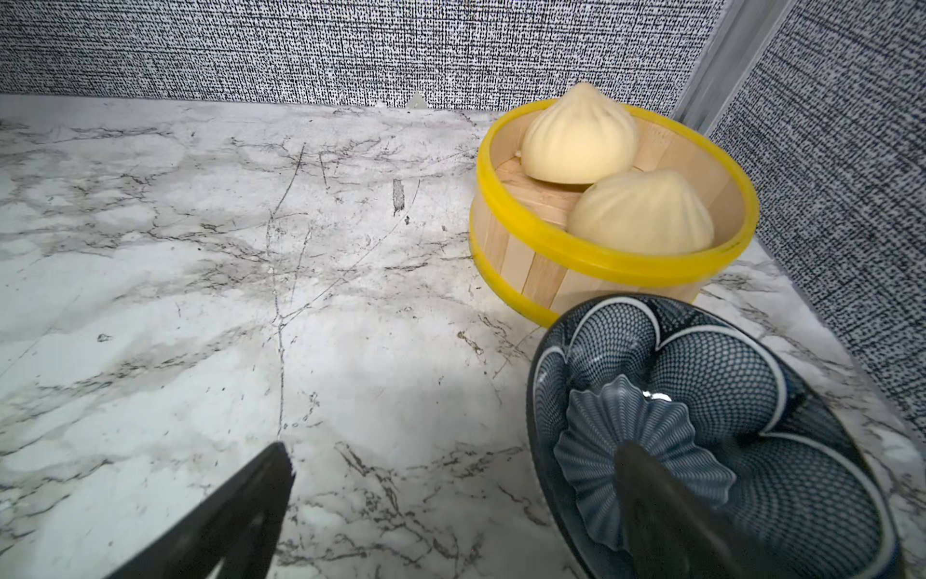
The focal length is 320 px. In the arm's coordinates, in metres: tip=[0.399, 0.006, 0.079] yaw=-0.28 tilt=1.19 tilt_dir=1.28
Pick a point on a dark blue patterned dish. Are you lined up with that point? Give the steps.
Dark blue patterned dish: at (726, 380)
Where the gripper would land if lowered straight down: (448, 509)
Error right in the picture ≈ 0.114 m
Error up in the picture ≈ 0.036 m
Picture right, in the arm's axes = (cos(yaw), sin(yaw)) = (cos(-0.28), sin(-0.28)) = (0.961, -0.276)
Picture up, in the arm's axes = (-sin(yaw), cos(yaw)) = (0.276, 0.961)
Move = error right × picture right + error up × picture up = 0.114 × (0.961, -0.276) + 0.036 × (0.276, 0.961) = (0.119, 0.003) m
Target = tip + move = (0.399, 0.006) + (0.119, 0.003) = (0.518, 0.009) m
Length of the move = √(0.119² + 0.003²) = 0.119 m
Lined up (within 0.02 m)? 0.119 ≥ 0.02, so no
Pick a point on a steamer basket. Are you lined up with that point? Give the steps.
Steamer basket: at (526, 262)
Where the gripper would land if lowered straight down: (448, 509)
Error right in the picture ≈ 0.041 m
Error up in the picture ≈ 0.101 m
Picture right, in the arm's axes = (cos(yaw), sin(yaw)) = (cos(-0.28), sin(-0.28)) = (0.961, -0.276)
Picture up, in the arm's axes = (-sin(yaw), cos(yaw)) = (0.276, 0.961)
Move = error right × picture right + error up × picture up = 0.041 × (0.961, -0.276) + 0.101 × (0.276, 0.961) = (0.067, 0.086) m
Target = tip + move = (0.399, 0.006) + (0.067, 0.086) = (0.466, 0.092) m
Length of the move = √(0.067² + 0.086²) = 0.109 m
Lined up (within 0.02 m)? 0.109 ≥ 0.02, so no
